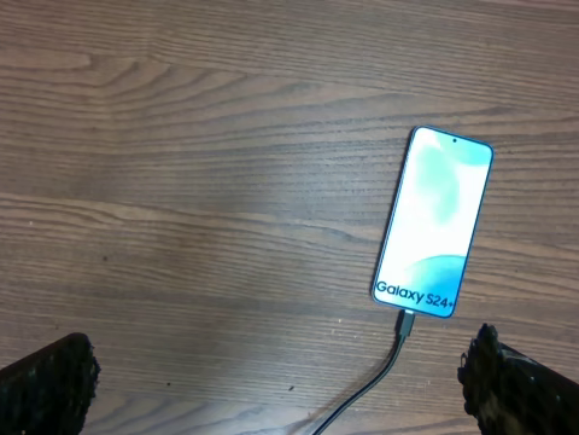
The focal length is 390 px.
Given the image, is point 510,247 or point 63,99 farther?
point 510,247

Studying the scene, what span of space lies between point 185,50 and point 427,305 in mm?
302

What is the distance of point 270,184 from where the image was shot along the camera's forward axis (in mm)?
338

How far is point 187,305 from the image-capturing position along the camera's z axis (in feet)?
1.088

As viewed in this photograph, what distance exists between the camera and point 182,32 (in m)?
0.333

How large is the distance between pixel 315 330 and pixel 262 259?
0.077 metres

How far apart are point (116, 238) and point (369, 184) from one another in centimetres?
22.1

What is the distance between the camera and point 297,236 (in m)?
0.339

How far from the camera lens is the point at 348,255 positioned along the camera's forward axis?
34.2 cm

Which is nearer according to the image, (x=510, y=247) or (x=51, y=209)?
(x=51, y=209)

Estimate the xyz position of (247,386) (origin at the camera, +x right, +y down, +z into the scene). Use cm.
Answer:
(-3.6, 14.4, 33.5)

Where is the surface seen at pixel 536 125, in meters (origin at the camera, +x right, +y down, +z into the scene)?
(0.226, -0.084, 0.357)

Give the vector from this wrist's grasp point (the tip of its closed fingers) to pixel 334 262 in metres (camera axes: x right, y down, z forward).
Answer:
(0.041, 0.005, 0.246)

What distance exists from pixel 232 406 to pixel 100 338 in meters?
0.125

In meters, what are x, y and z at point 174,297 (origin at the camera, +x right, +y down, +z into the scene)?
(-0.098, 0.068, 0.331)

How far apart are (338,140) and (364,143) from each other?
0.024m

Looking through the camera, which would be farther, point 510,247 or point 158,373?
point 510,247

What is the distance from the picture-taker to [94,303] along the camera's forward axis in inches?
12.83

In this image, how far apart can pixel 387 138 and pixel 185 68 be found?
185mm

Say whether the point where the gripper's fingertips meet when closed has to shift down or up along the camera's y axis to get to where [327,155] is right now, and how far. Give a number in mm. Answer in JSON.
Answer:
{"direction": "up", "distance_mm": 88}

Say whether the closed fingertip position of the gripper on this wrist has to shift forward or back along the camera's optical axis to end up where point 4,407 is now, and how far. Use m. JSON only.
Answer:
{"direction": "back", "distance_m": 0.029}

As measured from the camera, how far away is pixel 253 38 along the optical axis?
338 mm

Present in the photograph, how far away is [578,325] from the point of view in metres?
0.359

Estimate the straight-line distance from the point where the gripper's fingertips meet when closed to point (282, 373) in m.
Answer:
0.263

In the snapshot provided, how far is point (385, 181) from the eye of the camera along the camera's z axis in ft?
1.134
